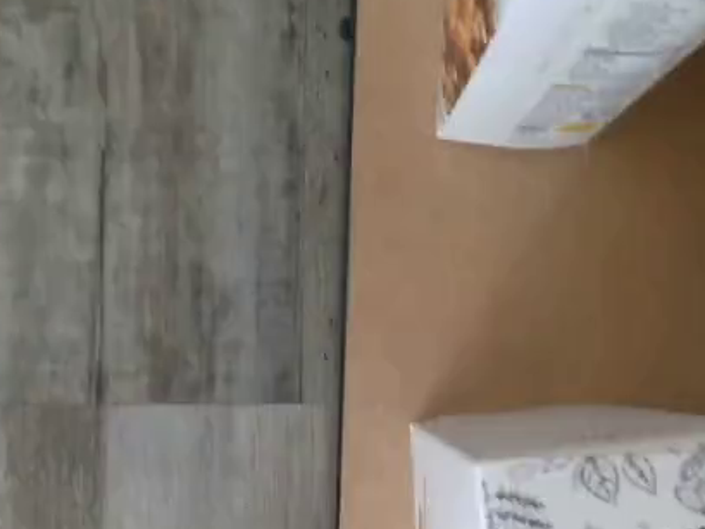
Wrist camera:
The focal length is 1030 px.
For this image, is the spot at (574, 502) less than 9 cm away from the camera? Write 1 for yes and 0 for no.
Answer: 0
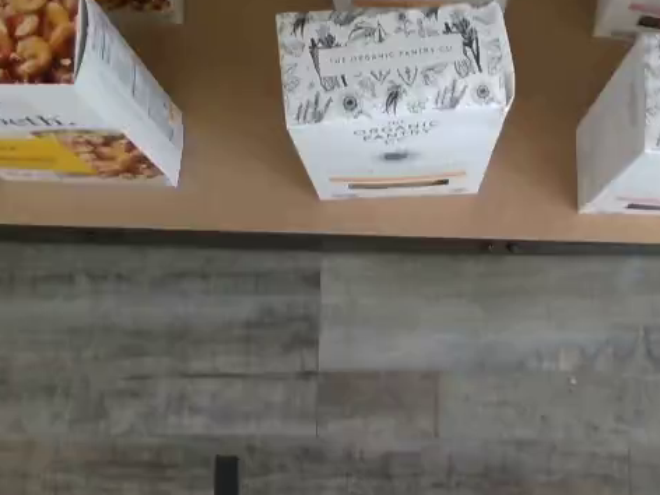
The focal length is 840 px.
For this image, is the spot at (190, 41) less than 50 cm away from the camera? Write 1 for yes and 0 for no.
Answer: 0
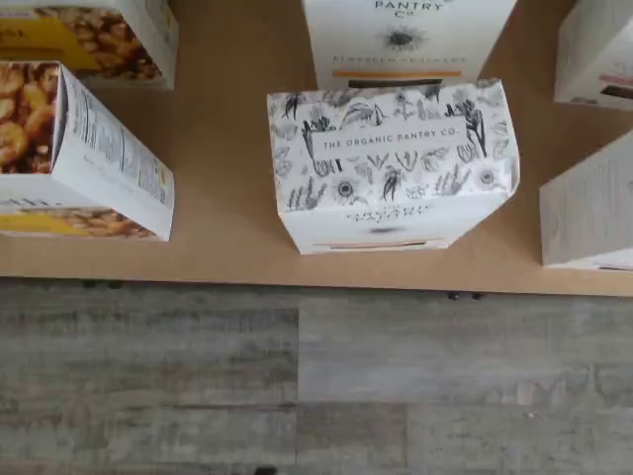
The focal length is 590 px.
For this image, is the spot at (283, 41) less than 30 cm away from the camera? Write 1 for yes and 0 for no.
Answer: 0
